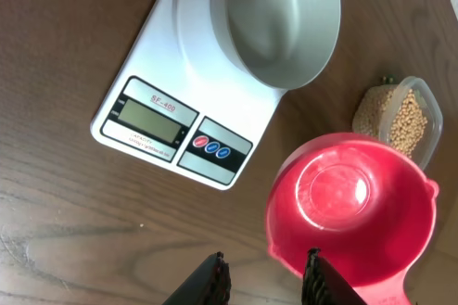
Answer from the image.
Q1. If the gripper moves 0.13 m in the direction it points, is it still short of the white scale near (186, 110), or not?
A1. yes

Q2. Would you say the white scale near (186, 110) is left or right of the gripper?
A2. left

